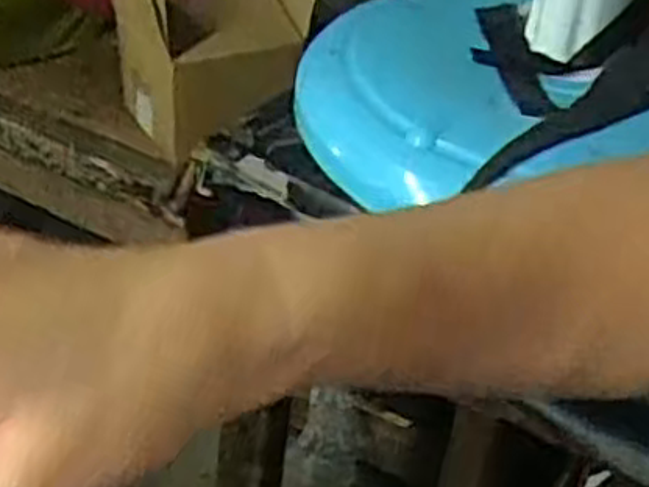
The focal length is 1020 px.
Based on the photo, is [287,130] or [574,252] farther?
[287,130]

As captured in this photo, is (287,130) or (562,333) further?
(287,130)

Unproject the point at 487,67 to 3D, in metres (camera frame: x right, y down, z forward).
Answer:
(0.105, -0.112, 0.652)

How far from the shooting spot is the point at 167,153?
3.153ft

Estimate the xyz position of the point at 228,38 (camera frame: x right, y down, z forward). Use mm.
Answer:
(-97, -209, 1048)

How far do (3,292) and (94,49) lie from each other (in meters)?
0.882

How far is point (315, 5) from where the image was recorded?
929mm

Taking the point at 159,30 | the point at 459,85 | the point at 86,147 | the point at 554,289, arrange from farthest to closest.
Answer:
the point at 86,147 → the point at 159,30 → the point at 459,85 → the point at 554,289

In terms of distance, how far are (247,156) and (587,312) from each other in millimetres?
370

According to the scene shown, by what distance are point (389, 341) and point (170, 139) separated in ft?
2.307

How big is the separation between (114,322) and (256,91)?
709 millimetres

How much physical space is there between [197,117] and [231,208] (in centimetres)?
29.0

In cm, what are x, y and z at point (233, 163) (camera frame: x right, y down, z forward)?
(-5.7, -5.0, 64.4)

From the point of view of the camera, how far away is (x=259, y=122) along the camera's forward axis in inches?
26.70

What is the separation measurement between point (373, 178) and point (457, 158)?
0.053 meters

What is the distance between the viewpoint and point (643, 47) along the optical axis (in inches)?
25.63

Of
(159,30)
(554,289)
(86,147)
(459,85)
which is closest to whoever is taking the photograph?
(554,289)

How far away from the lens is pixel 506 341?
298mm

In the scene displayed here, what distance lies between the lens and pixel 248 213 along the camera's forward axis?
650 mm

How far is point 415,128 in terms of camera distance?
0.595m

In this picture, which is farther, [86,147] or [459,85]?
[86,147]

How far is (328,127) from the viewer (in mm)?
631

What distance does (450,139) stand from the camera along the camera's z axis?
0.587m
